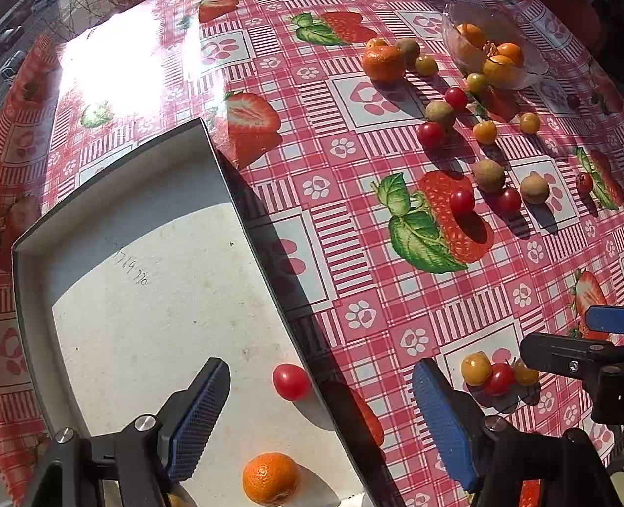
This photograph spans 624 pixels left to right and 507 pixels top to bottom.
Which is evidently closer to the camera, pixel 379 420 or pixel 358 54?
pixel 379 420

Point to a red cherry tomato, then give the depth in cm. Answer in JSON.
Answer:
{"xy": [291, 380], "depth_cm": 16.2}

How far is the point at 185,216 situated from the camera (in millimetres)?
204

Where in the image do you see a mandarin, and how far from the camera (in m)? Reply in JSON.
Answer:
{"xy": [383, 62], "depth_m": 0.214}

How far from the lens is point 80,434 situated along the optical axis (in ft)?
0.520

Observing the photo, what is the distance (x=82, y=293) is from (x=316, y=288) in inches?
7.35

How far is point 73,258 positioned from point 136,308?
8.5 cm

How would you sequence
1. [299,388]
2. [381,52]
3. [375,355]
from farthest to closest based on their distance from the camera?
[381,52] → [375,355] → [299,388]

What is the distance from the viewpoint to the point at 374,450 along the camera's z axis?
167 mm

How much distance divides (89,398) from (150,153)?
7.62 inches

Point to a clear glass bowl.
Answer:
[532, 65]

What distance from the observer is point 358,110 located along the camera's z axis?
0.232 metres

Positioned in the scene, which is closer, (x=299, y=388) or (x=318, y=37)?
(x=299, y=388)

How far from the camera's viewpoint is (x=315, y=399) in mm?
173

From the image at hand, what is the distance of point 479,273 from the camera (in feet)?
0.644

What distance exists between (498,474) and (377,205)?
184 mm

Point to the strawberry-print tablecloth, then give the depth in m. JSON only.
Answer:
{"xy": [352, 260], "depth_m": 0.200}

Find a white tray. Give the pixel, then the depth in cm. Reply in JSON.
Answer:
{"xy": [71, 220], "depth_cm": 19.2}

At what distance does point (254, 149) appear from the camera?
0.223 metres

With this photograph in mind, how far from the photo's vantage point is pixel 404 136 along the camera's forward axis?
225mm

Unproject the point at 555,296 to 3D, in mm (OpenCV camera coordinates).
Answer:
(201, 31, 189)

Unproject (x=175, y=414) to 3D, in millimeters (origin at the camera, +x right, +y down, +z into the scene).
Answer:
(-40, 45, 72)
